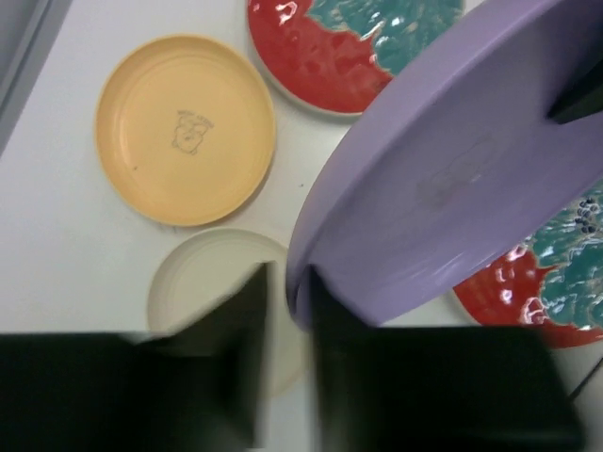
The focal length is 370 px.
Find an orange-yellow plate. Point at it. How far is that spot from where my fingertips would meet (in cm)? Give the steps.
Where the fingertips would meet: at (288, 272), depth ≈ 14.9 cm
Orange-yellow plate: at (184, 127), depth ≈ 40.5 cm
Forward = object depth - fingertip depth = 40.5 - 14.9 = 25.6 cm
Right of the fingertips ≈ -12.6 cm
Down from the fingertips ≈ -12.7 cm
Total distance = sqrt(forward^2 + right^2 + down^2) = sqrt(25.6^2 + (-12.6)^2 + (-12.7)^2) = 31.2 cm
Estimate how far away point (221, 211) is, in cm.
39.5
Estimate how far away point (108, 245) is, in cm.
42.9
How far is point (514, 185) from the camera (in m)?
0.197
